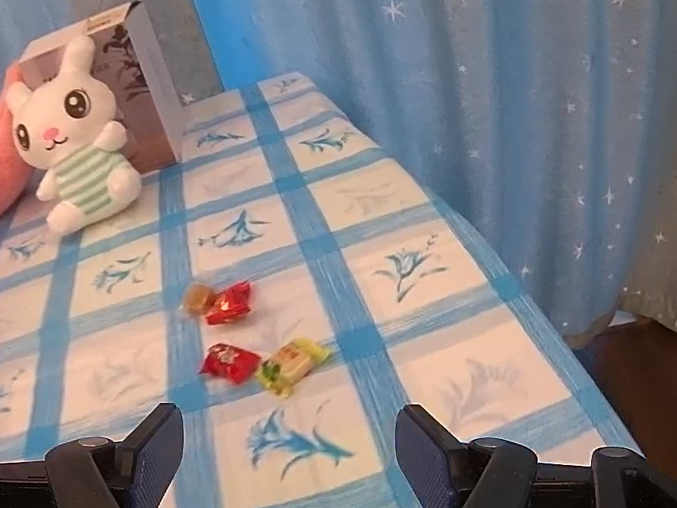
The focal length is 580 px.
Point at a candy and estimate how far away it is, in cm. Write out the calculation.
Pixel: (300, 356)
Edge pixels: (265, 387), (314, 342)
Span in the image = sqrt((314 - 265)**2 + (387 - 342)**2) = 67 px
True span ~ 4.4 cm
Distance from the camera = focal length * true span / span in the image = 580 * 4.4 / 67 = 38.1 cm
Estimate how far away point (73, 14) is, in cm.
70.1
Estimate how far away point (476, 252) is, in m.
0.417
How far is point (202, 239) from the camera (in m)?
0.514
